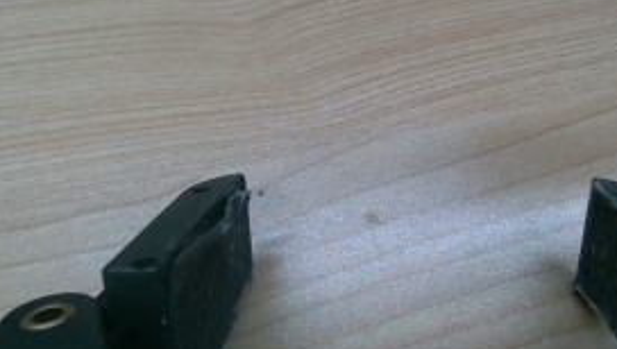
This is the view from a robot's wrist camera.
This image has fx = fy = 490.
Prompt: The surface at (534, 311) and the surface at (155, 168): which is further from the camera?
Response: The farther one is the surface at (155, 168).

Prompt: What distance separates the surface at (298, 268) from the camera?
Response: The depth is 10.8 centimeters.

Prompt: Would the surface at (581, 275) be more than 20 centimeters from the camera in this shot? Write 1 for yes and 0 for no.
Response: 0

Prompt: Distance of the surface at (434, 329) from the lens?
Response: Roughly 9.8 centimeters.

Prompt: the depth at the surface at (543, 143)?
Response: Roughly 11.6 centimeters.

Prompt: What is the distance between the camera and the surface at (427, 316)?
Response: Estimated at 9.9 centimeters.

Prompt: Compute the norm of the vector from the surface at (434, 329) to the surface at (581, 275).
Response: roughly 3.4 centimeters

